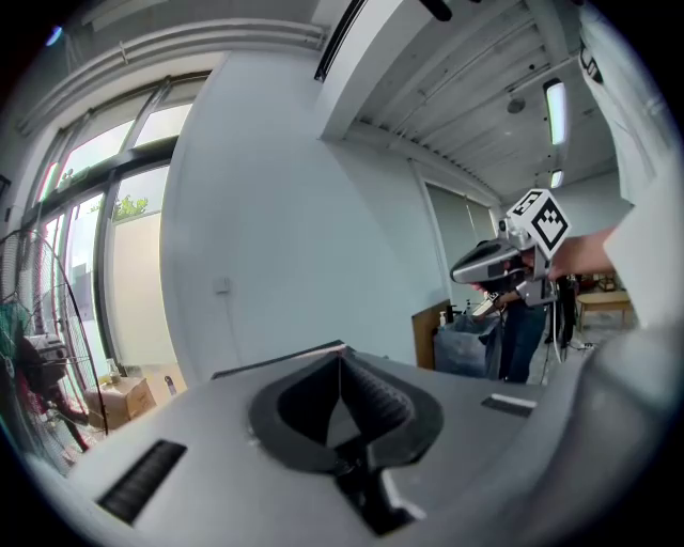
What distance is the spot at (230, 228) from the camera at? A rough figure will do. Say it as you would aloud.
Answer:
three feet
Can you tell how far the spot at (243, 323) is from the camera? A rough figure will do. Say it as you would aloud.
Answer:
three feet
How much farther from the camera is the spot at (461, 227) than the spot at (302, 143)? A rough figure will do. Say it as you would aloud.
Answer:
four feet
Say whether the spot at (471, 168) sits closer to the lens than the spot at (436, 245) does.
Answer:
no
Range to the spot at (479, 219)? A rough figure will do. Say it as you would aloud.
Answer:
nine feet
